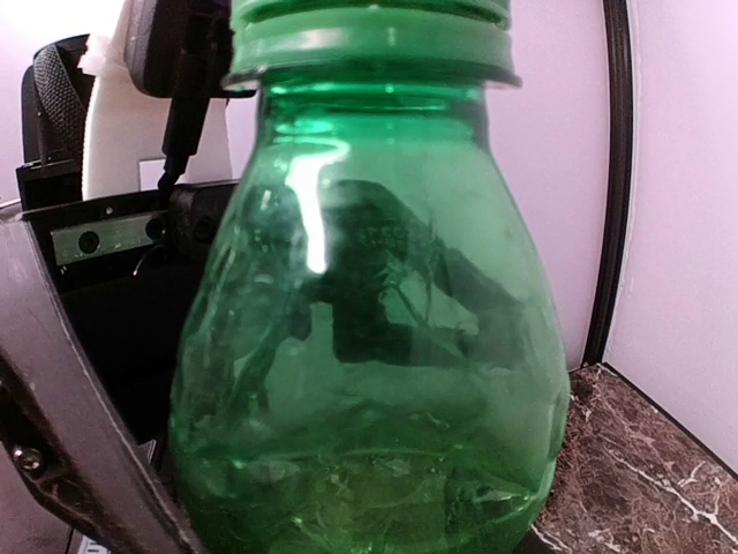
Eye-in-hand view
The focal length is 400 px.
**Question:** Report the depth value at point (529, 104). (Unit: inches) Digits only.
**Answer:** 19.1

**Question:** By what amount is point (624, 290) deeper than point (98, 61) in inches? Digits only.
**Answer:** 20.0

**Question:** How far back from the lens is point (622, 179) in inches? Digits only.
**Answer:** 20.9

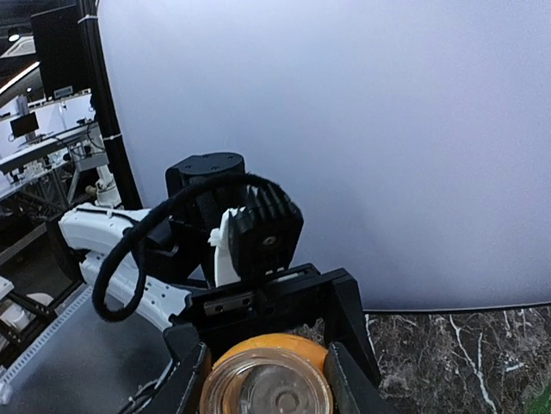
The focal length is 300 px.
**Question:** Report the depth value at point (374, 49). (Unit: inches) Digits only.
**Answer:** 13.9

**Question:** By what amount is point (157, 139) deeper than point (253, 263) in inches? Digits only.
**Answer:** 13.9

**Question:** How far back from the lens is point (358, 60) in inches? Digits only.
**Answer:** 14.4

